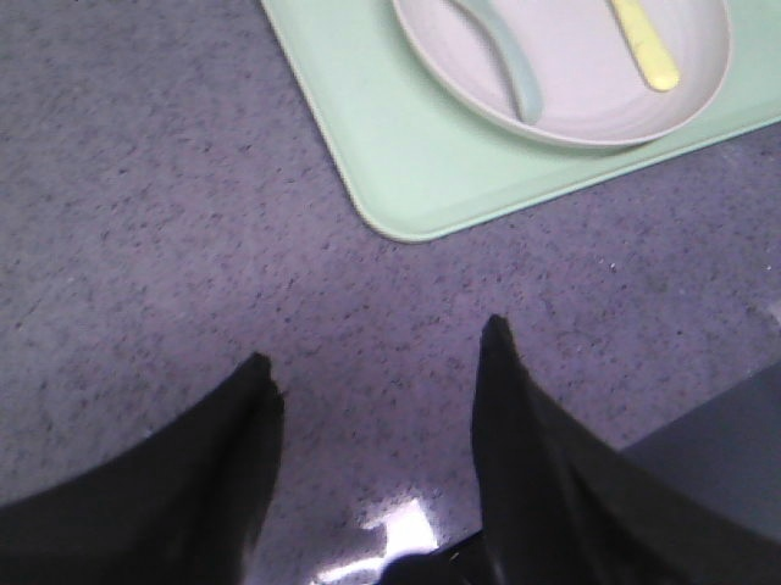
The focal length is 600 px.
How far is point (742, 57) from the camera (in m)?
0.420
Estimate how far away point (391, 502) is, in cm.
28.6
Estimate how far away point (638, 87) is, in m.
0.394
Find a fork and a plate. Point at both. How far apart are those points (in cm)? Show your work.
Fork: at (643, 45), depth ~ 39.3 cm
Plate: at (574, 73), depth ~ 39.0 cm
Difference in the image plane ~ 5.0 cm
Depth difference = 39.3 - 39.0 = 0.3 cm
Distance = sqrt(difference in the image plane**2 + depth difference**2) = sqrt(5.0**2 + 0.3**2) = 5.0 cm
